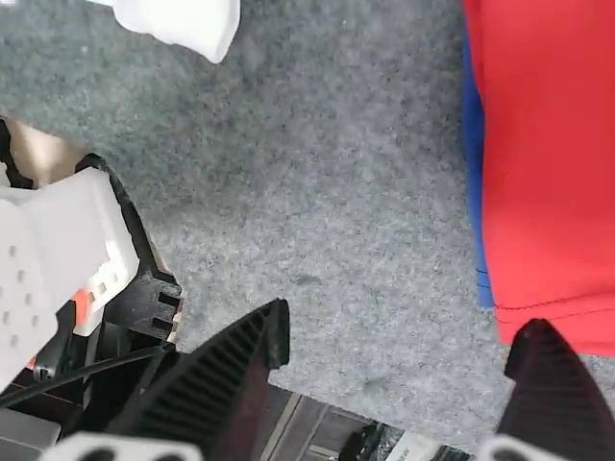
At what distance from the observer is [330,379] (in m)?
0.26

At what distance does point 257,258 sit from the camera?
223mm

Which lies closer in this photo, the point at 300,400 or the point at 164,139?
the point at 164,139

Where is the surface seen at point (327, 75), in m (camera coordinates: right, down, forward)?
(0.004, -0.066, 0.183)

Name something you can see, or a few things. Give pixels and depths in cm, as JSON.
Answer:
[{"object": "grey table", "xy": [317, 173], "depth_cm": 20.2}]

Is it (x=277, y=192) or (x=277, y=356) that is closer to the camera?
(x=277, y=356)

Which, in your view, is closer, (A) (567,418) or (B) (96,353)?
(A) (567,418)

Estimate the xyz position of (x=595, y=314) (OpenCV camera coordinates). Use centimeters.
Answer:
(11.4, 3.4, 17.7)

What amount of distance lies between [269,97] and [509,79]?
9.5cm

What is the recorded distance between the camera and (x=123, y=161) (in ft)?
0.66

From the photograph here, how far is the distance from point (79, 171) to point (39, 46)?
0.177 feet

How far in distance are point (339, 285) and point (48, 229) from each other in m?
0.13

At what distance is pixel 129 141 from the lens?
7.73 inches

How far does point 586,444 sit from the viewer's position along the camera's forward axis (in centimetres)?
7.5

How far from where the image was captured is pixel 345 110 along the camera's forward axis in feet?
0.62

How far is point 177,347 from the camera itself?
0.25 m

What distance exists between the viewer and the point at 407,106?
0.19 m

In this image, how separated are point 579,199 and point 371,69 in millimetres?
95
